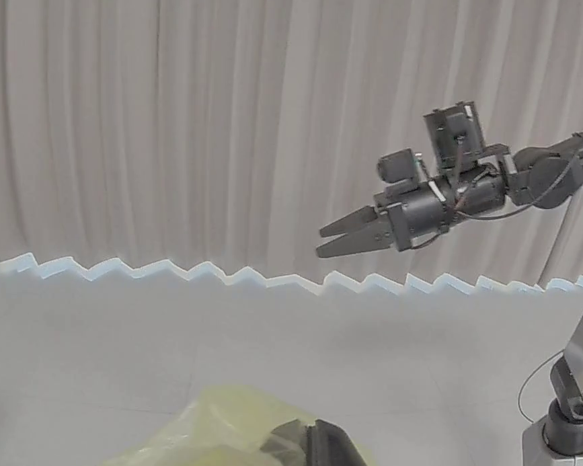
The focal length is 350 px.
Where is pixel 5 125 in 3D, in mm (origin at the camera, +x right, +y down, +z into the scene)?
(-1174, -452, 1159)

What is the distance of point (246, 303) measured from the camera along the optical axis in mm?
1368

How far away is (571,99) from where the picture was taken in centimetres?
117.7

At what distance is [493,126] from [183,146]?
1218 mm

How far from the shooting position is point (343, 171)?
4.390ft

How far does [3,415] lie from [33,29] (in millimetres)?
1315

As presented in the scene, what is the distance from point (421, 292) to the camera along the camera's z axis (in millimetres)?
1564

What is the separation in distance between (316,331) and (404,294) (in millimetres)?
510

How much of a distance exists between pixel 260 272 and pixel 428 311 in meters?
0.753

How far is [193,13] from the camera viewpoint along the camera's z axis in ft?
3.492

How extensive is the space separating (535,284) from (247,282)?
153.8 cm

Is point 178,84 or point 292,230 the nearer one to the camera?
point 178,84

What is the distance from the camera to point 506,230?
4.991ft

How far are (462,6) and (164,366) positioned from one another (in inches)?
63.41

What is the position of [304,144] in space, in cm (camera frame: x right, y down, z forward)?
(4.8, -33.0, 128.9)

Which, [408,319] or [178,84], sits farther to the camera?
[408,319]

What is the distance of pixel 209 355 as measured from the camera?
1.087m

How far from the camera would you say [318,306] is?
1397 mm

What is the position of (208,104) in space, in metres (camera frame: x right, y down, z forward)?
(-0.302, -0.467, 1.212)

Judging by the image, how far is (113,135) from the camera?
121.6 centimetres
